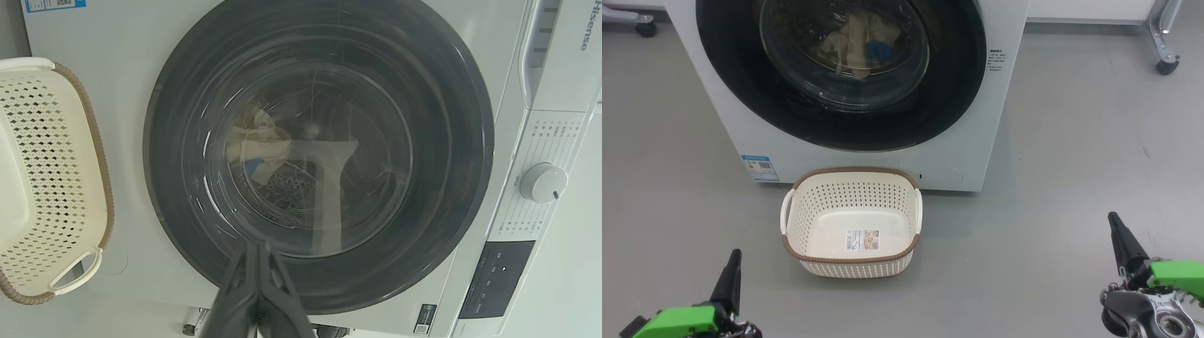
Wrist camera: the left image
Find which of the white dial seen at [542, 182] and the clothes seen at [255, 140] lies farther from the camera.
clothes
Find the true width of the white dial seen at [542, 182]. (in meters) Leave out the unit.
0.055
